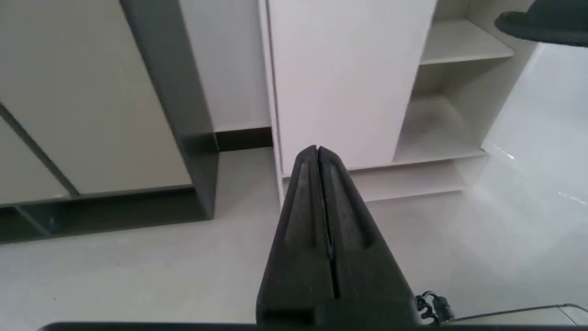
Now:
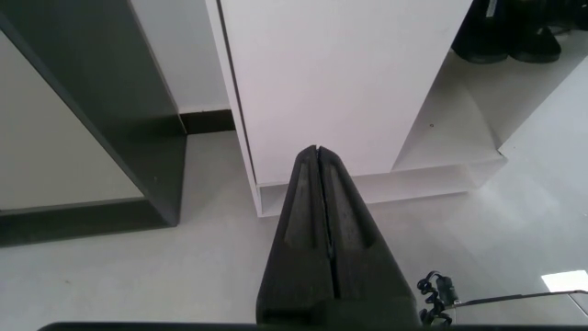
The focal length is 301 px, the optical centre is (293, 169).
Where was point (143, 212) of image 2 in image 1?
[185, 207]
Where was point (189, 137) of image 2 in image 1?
[221, 154]
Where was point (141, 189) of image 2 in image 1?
[192, 181]
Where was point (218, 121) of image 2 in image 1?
[245, 141]
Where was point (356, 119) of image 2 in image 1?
[360, 112]
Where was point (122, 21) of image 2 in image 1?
[184, 54]
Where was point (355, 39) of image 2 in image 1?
[355, 48]
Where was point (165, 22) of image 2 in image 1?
[212, 58]
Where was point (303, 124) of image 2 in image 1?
[320, 116]
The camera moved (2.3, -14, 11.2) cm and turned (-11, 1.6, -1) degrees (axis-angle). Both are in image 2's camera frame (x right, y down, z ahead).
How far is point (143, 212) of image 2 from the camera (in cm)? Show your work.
Same point in image 1: (185, 207)
Lens distortion: small
Corrected for the turn = (185, 207) rotated by (11, -1.6, 1) degrees = (176, 147)
Parallax in y = 147 - 212 = -65 px
Pixels from centre = 147 - 169 = -22 px
Depth = (focal length * move down - pixels from centre * move ahead) / parallax = (301 * (-14) - (-22) * 11.2) / (-65) = (-4214 - (-246.4)) / (-65) = -3967.6 / (-65) = 61.0 cm
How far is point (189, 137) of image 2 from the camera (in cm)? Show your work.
Same point in image 1: (221, 154)
Lens distortion: small
Corrected for the turn = (221, 154) rotated by (11, -1.6, 1) degrees = (211, 93)
Parallax in y = 93 - 137 = -44 px
Pixels from centre = 93 - 169 = -76 px
Depth = (focal length * move down - pixels from centre * move ahead) / parallax = (301 * (-14) - (-76) * 11.2) / (-44) = (-4214 - (-851.2)) / (-44) = -3362.8 / (-44) = 76.4 cm
